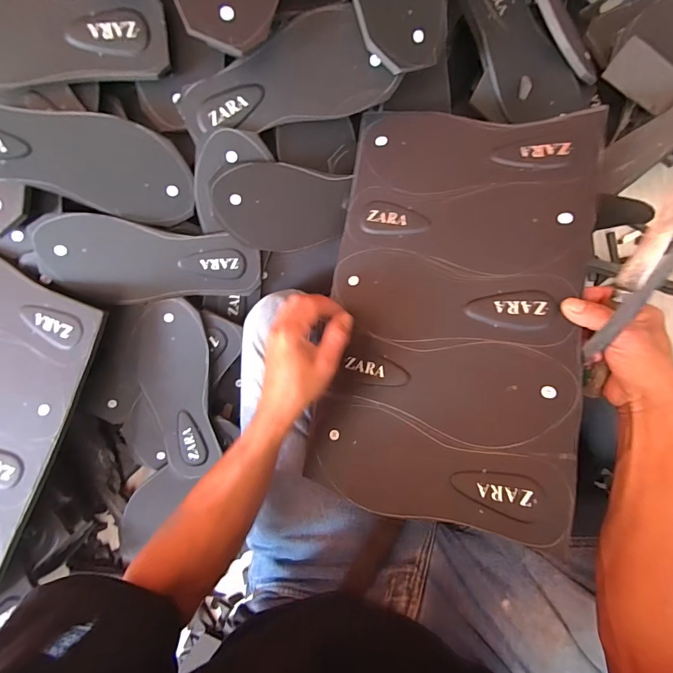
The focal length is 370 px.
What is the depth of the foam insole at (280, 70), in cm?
42.4
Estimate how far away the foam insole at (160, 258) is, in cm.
45.2
